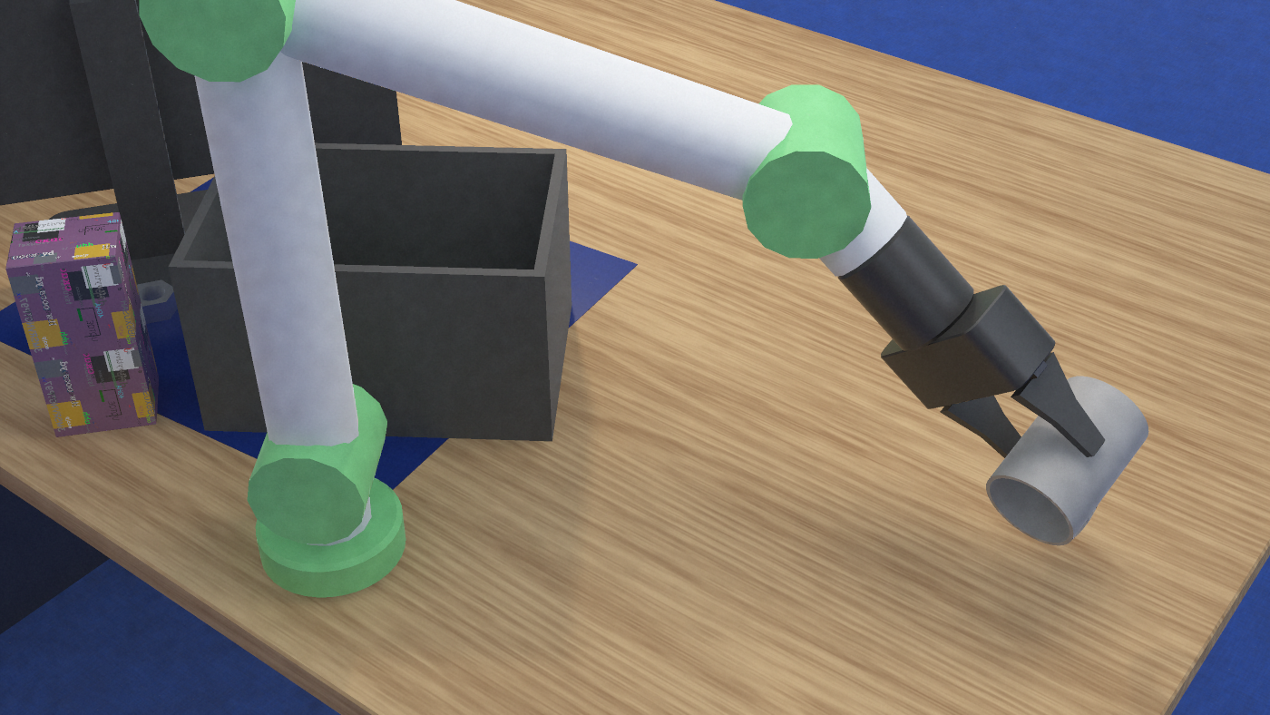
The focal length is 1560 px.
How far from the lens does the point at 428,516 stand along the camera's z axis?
49.58 inches

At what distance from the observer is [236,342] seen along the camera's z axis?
128.4 cm

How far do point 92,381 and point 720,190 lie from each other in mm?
587

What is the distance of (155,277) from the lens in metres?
1.511

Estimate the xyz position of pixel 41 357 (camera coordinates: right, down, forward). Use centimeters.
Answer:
(-48.8, 0.0, 128.6)

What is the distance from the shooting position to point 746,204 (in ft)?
3.447

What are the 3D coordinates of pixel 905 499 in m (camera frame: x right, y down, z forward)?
(0.221, 0.116, 1.274)

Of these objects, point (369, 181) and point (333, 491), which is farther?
point (369, 181)

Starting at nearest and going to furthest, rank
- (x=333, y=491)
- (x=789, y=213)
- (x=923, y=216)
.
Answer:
(x=789, y=213), (x=333, y=491), (x=923, y=216)

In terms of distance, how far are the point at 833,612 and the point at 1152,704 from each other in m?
0.234

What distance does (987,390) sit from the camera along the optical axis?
108.1cm

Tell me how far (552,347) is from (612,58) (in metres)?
0.357

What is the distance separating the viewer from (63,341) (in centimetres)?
128.1

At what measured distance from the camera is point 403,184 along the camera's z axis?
140.7 centimetres

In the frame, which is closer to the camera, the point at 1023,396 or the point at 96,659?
the point at 1023,396

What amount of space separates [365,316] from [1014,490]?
1.724 ft

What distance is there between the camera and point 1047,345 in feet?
3.494
